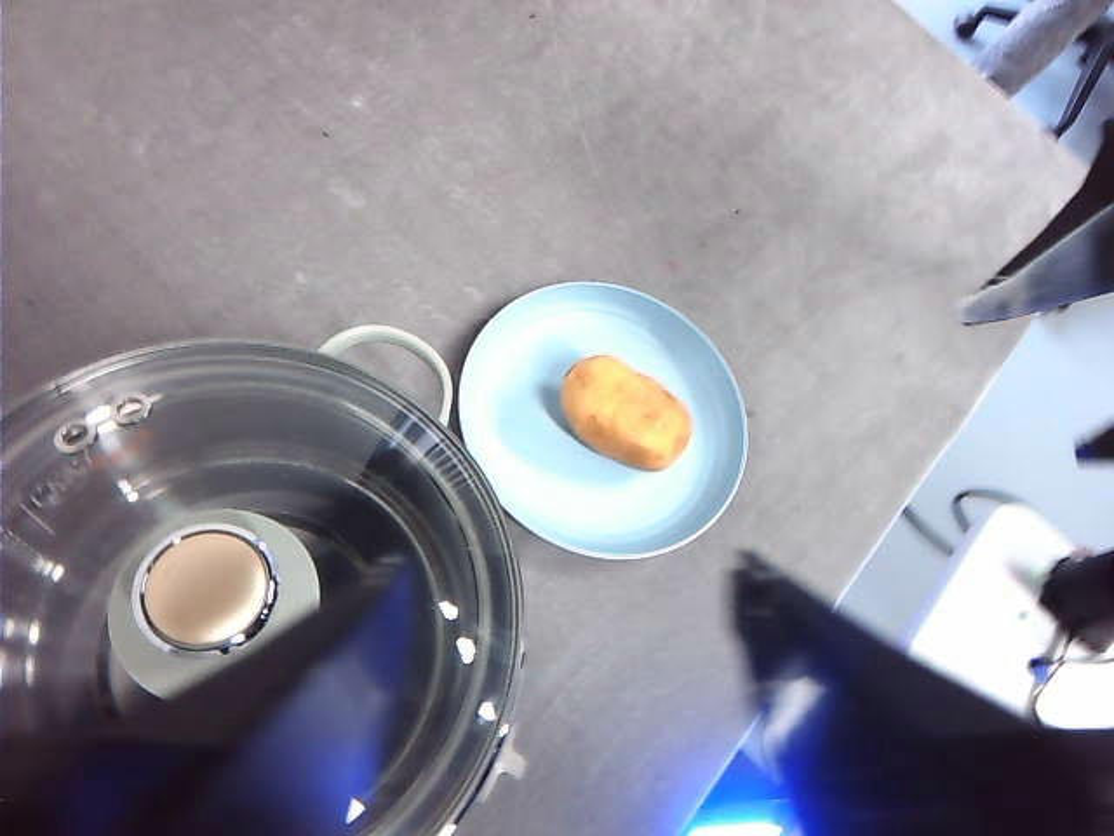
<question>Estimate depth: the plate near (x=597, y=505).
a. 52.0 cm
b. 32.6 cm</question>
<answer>a</answer>
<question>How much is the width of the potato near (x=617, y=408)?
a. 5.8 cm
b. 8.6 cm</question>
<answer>a</answer>
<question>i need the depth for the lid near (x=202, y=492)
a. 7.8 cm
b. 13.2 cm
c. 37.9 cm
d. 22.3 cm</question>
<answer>c</answer>
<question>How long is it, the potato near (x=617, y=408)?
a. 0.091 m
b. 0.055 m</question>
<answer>a</answer>
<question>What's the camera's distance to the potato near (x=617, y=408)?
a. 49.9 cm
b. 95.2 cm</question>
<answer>a</answer>
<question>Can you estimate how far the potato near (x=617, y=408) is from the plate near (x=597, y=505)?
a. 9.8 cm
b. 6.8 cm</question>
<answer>b</answer>
